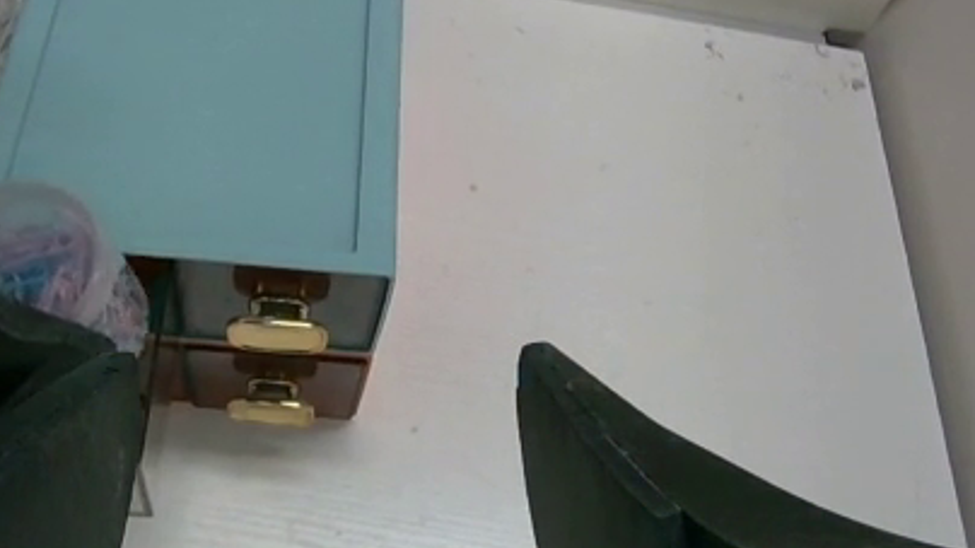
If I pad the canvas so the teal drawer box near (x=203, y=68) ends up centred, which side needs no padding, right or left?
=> Right.
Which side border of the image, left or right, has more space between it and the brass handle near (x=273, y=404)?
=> Right.
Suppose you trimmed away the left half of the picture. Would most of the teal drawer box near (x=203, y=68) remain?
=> No.
